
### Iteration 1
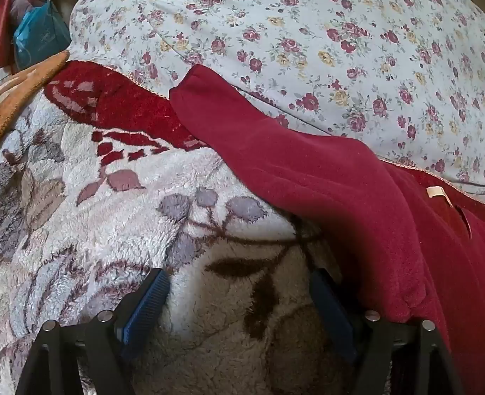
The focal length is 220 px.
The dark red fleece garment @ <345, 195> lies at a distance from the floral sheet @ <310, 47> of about 0.28 meters.
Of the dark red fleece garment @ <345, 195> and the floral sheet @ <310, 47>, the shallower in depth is the dark red fleece garment.

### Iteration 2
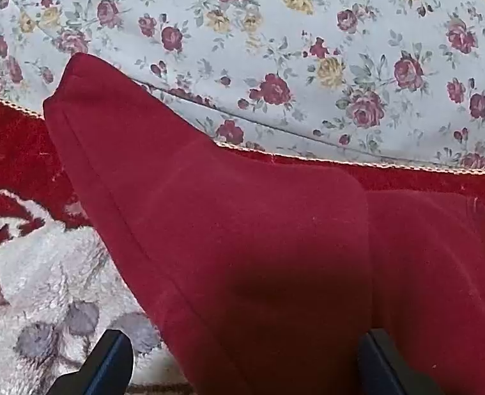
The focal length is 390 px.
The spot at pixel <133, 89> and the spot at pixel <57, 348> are 0.22 meters apart.
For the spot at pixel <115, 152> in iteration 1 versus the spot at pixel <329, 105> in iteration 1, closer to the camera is the spot at pixel <115, 152> in iteration 1.
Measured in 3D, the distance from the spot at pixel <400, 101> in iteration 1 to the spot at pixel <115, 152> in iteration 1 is 0.41 meters.
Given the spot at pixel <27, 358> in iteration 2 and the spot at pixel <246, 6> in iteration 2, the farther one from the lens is the spot at pixel <246, 6> in iteration 2.
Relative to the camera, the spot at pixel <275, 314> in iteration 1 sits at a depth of 0.10 meters.
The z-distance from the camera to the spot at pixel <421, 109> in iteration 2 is 0.29 meters.
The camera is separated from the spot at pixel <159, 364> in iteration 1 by 0.07 meters.
